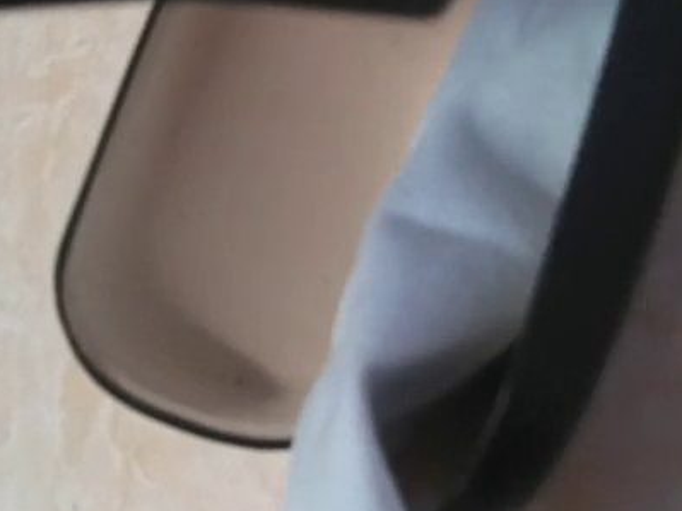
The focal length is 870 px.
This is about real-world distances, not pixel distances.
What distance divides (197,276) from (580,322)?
3.65 inches

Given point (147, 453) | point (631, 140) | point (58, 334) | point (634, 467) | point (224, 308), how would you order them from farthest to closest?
point (58, 334) > point (147, 453) > point (224, 308) > point (634, 467) > point (631, 140)

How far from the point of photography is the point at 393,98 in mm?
165

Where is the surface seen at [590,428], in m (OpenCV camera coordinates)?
(0.039, 0.027, 0.134)

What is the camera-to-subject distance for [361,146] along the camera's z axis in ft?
0.54

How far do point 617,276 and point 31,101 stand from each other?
0.689ft

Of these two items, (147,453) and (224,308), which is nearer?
(224,308)

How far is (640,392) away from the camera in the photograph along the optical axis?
0.13 meters

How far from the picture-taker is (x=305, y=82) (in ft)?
0.57

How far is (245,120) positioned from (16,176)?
0.10 meters

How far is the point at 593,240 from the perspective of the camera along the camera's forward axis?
3.31 inches

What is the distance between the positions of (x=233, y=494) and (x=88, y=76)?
0.423ft

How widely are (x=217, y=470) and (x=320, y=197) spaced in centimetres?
5.9

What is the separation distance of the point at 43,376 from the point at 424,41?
0.12 meters

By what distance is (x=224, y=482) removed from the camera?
171 millimetres

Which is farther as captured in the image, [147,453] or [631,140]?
[147,453]

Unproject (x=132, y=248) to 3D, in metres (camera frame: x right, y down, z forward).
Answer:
(-0.040, -0.001, 0.165)

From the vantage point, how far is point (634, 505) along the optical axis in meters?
0.13

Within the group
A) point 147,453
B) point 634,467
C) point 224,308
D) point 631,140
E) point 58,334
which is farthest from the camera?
point 58,334

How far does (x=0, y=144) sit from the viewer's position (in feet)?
0.83

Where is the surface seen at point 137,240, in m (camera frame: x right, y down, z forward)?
(-0.039, -0.003, 0.166)

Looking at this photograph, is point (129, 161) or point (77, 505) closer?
point (129, 161)

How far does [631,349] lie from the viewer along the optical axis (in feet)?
0.44
